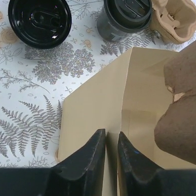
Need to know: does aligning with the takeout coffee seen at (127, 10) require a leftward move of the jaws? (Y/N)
N.
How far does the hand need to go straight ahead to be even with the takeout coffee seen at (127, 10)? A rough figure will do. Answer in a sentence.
Moving straight along its axis, the tool tip reaches the level of the takeout coffee seen at (127, 10) after 10 inches.
